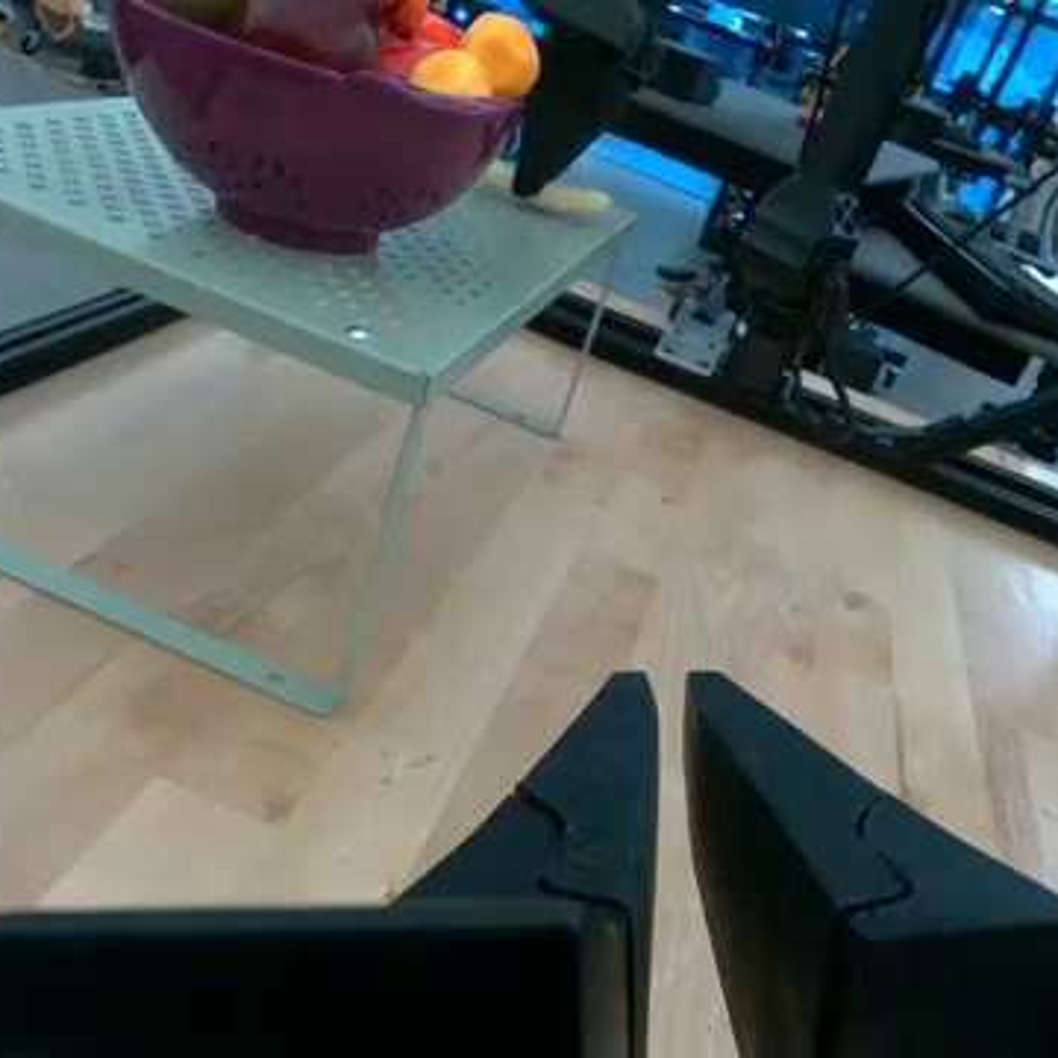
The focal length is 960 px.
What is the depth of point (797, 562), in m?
0.596
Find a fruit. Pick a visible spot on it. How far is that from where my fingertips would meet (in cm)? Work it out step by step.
Where the fingertips would meet: at (662, 705), depth ~ 11.0 cm
Fruit: at (454, 74), depth ~ 32.1 cm
Forward = object depth - fingertip depth = 32.1 - 11.0 = 21.1 cm
Right of the fingertips ~ -5.1 cm
Down from the fingertips ~ -17.6 cm
Distance = sqrt(forward**2 + right**2 + down**2) = sqrt(21.1**2 + (-5.1)**2 + (-17.6)**2) = 27.9 cm
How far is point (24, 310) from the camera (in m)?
2.243
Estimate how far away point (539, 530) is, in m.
0.535
